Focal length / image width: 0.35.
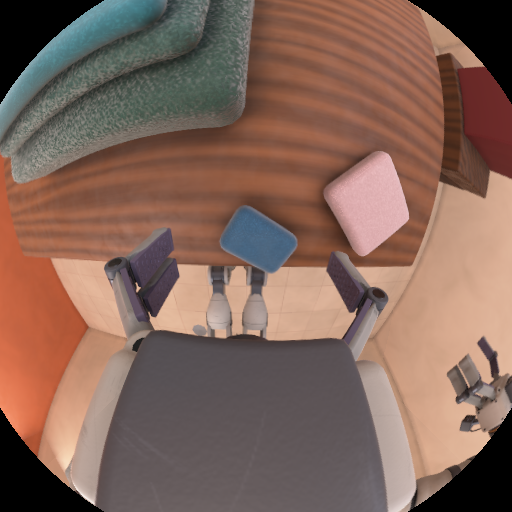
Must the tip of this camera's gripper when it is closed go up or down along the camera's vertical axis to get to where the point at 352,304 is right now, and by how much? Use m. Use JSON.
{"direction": "down", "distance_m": 0.028}

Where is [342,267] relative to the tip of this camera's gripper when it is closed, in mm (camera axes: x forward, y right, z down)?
(-22, 61, 7)

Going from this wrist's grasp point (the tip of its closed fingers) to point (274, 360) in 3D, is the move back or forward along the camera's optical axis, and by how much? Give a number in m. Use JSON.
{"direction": "back", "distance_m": 0.113}

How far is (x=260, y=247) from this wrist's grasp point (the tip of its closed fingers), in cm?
17.3

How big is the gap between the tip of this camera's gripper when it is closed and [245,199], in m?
0.201

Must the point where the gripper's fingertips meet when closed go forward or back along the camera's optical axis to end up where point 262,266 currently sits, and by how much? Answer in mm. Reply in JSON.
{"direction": "forward", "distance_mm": 193}

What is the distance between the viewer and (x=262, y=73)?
0.188 metres

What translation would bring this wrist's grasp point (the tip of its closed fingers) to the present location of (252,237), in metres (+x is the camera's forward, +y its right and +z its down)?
(0.162, -0.003, -0.032)

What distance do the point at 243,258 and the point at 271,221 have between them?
0.267ft

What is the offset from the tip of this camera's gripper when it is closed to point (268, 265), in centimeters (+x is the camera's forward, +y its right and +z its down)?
(19.2, 2.6, 1.6)

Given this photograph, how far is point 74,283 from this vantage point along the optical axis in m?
1.273

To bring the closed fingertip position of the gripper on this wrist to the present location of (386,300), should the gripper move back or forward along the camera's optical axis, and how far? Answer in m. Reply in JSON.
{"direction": "back", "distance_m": 0.053}

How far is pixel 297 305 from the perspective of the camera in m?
1.463

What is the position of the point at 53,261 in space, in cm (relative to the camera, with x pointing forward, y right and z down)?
(111.3, -235.8, 6.4)

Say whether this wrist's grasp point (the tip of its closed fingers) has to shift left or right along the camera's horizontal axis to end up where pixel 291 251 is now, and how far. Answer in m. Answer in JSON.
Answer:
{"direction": "right", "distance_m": 0.066}

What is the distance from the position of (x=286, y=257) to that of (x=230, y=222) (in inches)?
4.60

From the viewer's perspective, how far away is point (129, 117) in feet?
0.394

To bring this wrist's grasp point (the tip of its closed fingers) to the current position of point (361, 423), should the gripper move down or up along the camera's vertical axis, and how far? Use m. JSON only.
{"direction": "down", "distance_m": 0.017}

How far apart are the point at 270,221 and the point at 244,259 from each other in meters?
0.081

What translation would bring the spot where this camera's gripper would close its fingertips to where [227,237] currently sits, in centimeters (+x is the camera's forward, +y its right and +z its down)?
(16.3, -4.5, -3.2)
